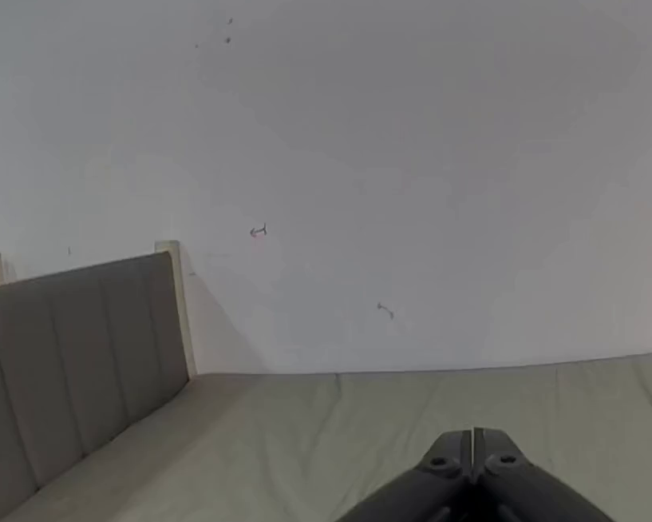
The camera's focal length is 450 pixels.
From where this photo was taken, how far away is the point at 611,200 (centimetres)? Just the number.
99.2

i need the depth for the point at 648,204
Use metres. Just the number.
0.964

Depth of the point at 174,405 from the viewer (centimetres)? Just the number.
107.6

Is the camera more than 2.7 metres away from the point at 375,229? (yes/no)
No.

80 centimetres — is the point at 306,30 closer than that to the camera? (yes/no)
No.

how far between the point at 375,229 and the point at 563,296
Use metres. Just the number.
0.524

